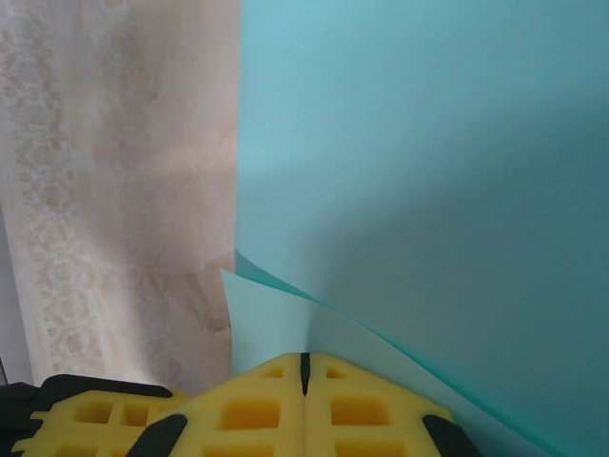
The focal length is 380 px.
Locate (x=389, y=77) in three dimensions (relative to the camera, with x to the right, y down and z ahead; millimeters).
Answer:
(16, -29, 69)

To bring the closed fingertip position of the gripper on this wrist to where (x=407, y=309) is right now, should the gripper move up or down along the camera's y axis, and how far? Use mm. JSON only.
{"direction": "up", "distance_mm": 20}

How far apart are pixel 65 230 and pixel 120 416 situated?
0.634 feet

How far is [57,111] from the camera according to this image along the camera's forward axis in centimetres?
22.9

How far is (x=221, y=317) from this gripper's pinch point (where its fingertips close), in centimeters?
4.4

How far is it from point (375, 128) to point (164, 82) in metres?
0.090

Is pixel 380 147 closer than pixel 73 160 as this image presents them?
Yes

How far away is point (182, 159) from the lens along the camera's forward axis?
0.128m

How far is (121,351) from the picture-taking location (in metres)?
0.212

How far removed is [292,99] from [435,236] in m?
0.046

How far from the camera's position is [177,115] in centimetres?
12.6

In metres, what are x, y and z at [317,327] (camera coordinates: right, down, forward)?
(0.003, 0.024, 0.093)

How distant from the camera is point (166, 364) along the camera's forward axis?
0.166 metres

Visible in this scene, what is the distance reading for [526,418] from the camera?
61 millimetres

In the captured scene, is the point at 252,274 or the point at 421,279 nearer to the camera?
the point at 421,279

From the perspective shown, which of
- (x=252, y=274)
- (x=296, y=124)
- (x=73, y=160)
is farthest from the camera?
(x=73, y=160)

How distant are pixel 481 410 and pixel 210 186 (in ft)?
0.304

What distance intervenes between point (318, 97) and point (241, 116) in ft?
0.093

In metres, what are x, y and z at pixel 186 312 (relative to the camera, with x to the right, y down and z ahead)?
(-0.046, 0.031, 0.145)

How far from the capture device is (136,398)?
12.2 centimetres

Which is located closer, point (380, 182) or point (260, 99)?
point (380, 182)

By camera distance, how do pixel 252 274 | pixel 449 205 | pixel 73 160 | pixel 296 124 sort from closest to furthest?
pixel 449 205 → pixel 296 124 → pixel 252 274 → pixel 73 160

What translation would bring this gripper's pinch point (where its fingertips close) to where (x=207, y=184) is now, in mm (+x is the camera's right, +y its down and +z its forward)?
(-31, -51, 26)

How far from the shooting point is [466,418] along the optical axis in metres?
0.069

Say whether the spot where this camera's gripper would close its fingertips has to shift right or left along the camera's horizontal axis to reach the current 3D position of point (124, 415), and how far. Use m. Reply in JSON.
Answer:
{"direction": "left", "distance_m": 0.057}

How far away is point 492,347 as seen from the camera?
0.063 metres
